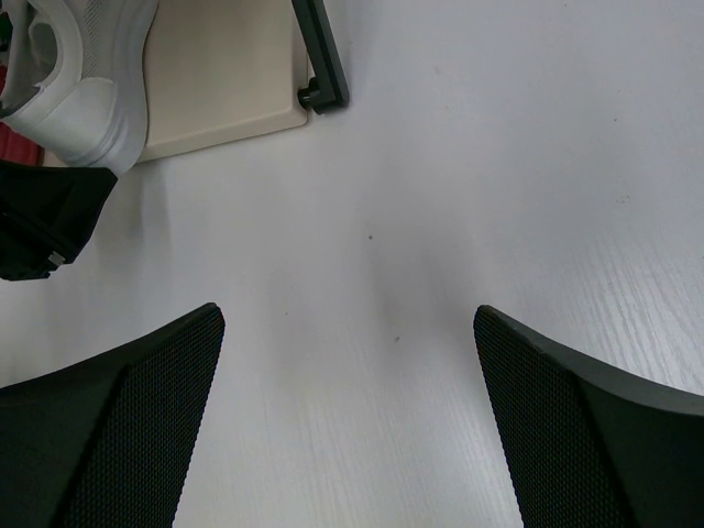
Which horizontal direction in the frame should the gripper slide to line up with the white shoe at (x=84, y=112)?
(A) right (B) left
B
If the fingertips moved straight toward the black metal shelf post at (x=326, y=94) and could travel 36 centimeters, would they fall short of it?
(A) No (B) Yes
A
